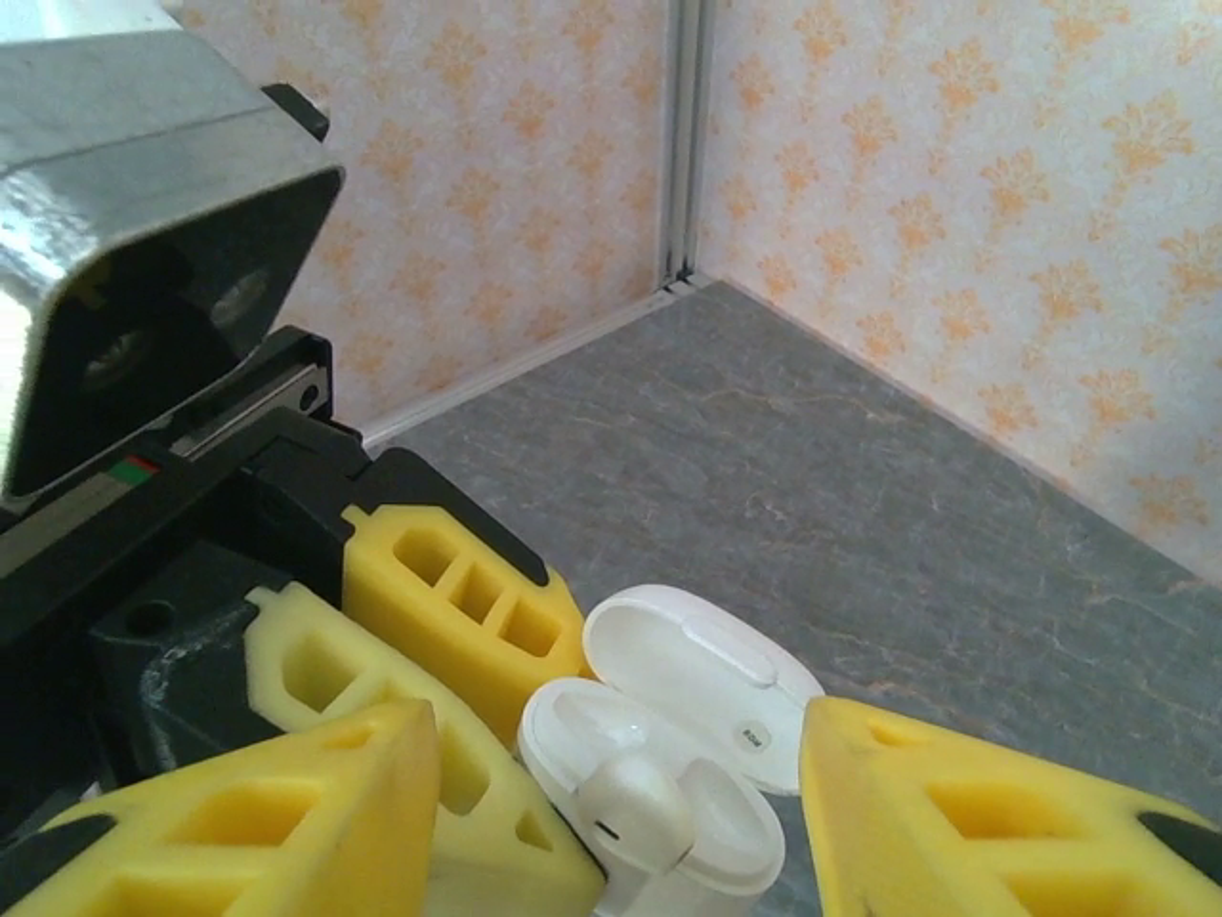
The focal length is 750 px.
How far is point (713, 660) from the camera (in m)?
0.125
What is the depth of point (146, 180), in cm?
6.9
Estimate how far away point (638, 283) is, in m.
0.939
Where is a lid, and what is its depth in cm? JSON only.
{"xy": [673, 650], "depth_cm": 12.7}
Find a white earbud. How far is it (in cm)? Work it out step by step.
Location: (634, 807)
Endpoints: (594, 773), (685, 855)
Size in the image = sqrt((685 - 594)**2 + (855 - 773)**2) = 122 px
True size ~ 1.6 cm
Distance = focal length * true size / size in the image = 750 * 1.6 / 122 = 9.8 cm
